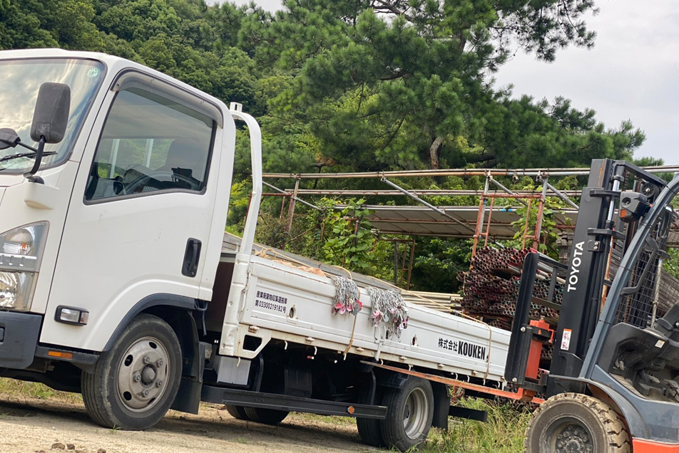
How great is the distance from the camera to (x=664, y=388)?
6.21 m

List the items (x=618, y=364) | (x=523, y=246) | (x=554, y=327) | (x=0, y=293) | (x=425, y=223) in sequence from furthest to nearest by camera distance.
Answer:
1. (x=425, y=223)
2. (x=523, y=246)
3. (x=554, y=327)
4. (x=618, y=364)
5. (x=0, y=293)

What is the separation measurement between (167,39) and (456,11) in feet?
95.1

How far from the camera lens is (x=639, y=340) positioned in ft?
19.3

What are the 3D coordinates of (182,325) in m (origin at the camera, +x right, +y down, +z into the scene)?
(-1.31, 0.83, 6.27)

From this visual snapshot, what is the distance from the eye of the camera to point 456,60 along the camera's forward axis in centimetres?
1994

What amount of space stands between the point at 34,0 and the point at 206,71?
368 inches

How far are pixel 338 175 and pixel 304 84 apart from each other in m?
4.11

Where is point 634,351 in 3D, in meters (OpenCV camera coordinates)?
(2.36, 1.00, 6.03)

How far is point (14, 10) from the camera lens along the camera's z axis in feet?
115

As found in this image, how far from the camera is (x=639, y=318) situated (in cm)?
628

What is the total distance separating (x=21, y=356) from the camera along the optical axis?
16.4 ft

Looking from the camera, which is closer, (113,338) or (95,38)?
(113,338)

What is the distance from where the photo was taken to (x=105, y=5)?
1869 inches

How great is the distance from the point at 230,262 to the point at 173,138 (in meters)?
1.14

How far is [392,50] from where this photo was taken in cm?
2006

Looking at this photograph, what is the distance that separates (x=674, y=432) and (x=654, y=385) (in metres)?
0.66

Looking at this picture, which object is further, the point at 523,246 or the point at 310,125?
the point at 310,125

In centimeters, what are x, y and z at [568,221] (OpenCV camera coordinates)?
(515, -12, 1691)

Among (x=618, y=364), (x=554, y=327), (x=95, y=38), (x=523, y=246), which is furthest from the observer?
(x=95, y=38)

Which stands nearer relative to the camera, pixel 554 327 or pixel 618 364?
pixel 618 364

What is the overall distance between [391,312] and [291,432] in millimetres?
2497

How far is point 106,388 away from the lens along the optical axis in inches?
219
